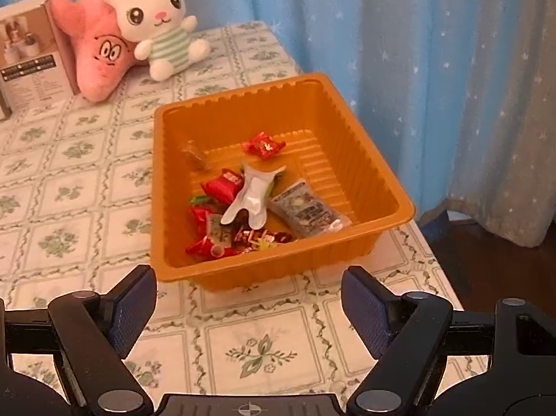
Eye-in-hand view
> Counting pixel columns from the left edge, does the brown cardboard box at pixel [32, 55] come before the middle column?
Yes.
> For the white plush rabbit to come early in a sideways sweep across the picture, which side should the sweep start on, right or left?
Left.
